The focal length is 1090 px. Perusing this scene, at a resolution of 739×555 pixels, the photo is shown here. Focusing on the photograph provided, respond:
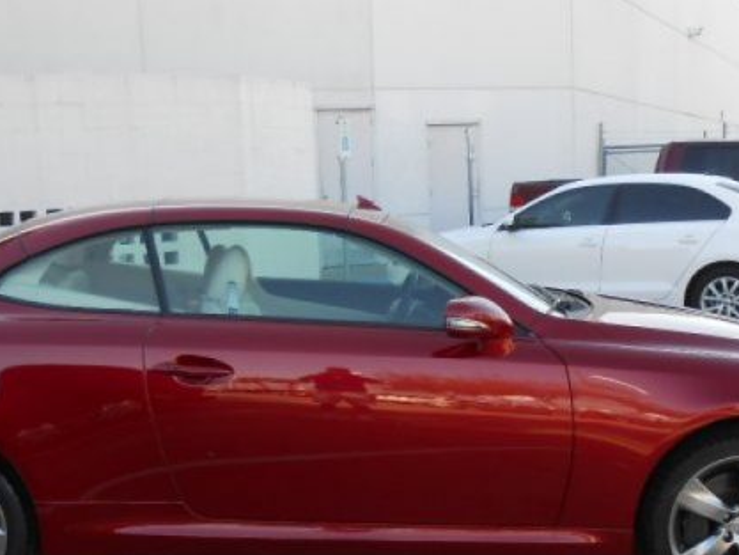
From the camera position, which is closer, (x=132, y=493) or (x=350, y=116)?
(x=132, y=493)

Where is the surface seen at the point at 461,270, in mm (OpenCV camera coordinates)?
(340, -23, 4087)

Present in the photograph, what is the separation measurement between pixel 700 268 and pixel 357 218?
6.20m

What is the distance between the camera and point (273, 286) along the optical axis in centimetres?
411

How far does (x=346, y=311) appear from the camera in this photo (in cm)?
404

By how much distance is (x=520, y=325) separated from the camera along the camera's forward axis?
401 centimetres

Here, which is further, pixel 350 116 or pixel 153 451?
pixel 350 116

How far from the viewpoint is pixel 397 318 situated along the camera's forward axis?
158 inches

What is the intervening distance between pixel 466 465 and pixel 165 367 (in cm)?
113

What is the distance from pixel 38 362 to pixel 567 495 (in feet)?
6.46

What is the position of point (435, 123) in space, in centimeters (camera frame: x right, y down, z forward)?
(110, -259, 1880)

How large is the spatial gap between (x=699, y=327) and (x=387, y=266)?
1.31m

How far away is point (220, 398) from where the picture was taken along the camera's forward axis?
3839 millimetres

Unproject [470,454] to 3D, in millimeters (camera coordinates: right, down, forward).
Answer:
(360, 635, 3879)

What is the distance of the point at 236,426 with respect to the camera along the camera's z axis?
384cm

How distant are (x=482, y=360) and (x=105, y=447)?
139cm

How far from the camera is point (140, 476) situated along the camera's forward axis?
3.88m

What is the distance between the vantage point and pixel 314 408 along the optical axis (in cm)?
385

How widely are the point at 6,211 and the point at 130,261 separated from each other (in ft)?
20.2

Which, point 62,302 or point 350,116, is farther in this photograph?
point 350,116

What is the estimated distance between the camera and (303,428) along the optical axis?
3852 millimetres
